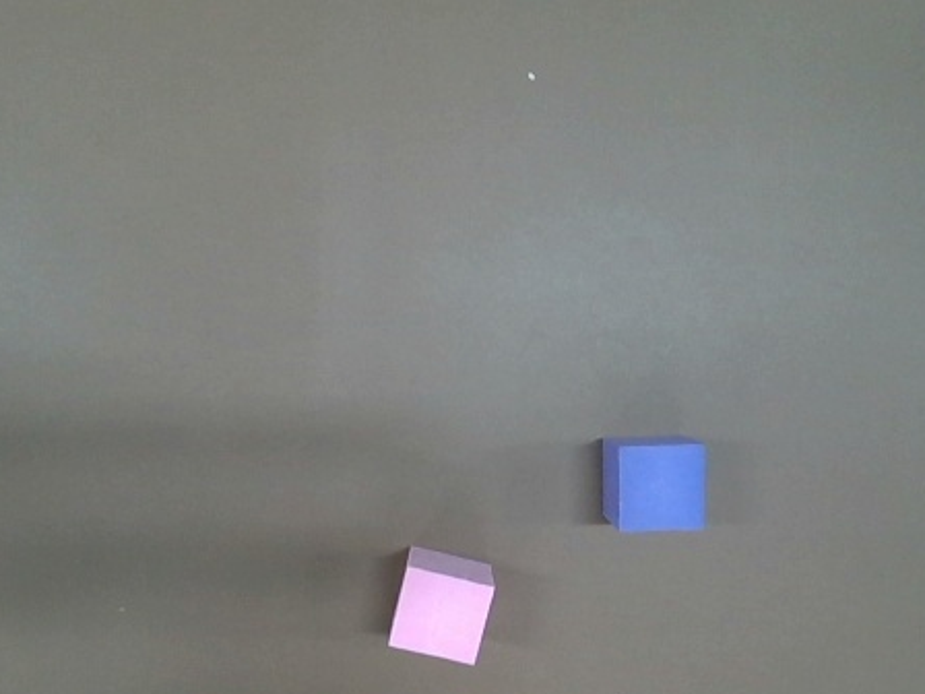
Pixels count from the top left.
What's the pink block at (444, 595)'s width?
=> Somewhere near 6 cm.
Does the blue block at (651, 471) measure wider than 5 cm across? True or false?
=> True.
